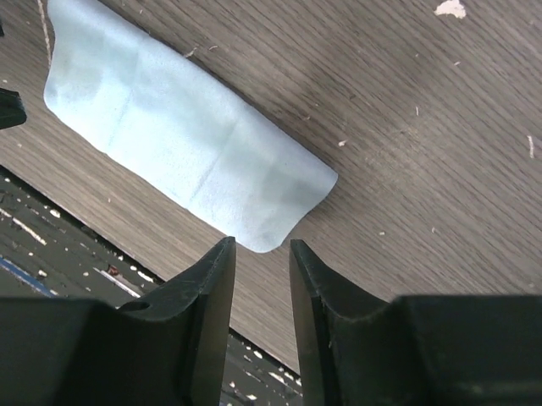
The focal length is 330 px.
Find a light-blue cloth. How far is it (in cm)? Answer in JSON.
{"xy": [134, 97], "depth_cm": 15.3}
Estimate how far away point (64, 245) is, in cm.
20.1
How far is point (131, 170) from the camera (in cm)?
17.2
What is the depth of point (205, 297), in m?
0.08
